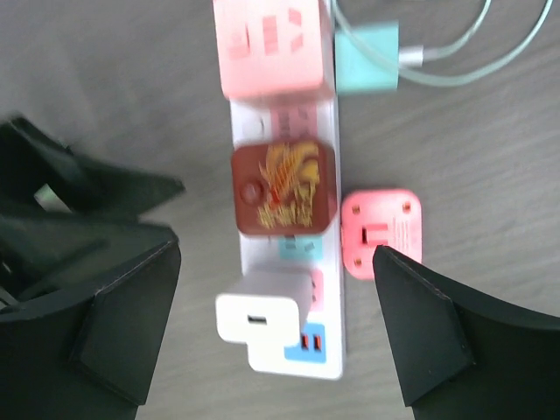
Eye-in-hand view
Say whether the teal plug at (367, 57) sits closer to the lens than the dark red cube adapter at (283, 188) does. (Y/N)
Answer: N
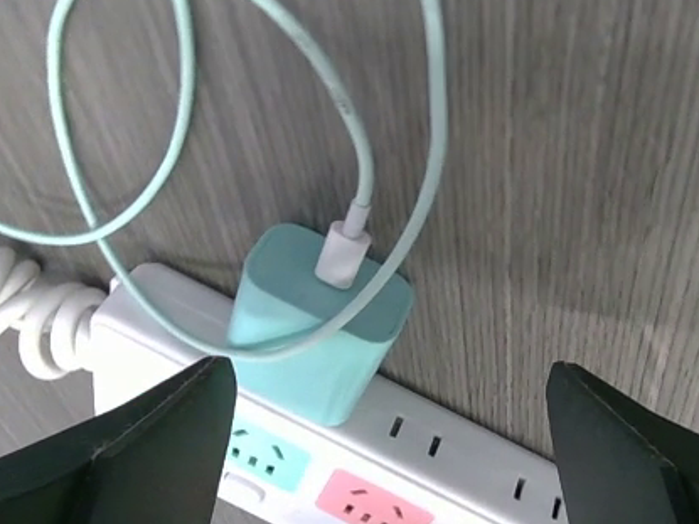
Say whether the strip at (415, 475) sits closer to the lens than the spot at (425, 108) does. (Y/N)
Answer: N
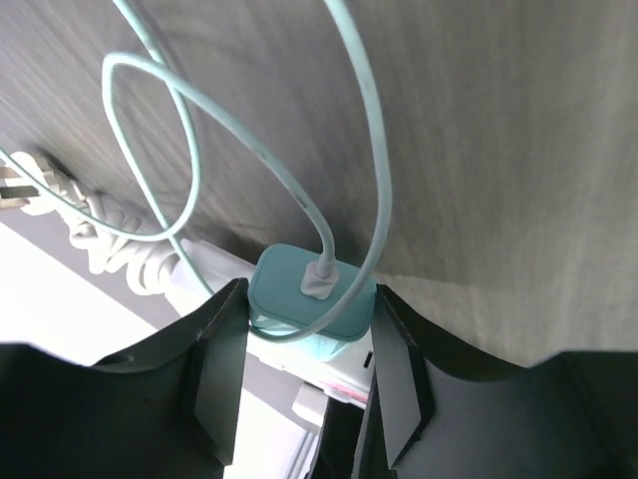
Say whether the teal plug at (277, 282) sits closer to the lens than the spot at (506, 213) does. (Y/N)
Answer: N
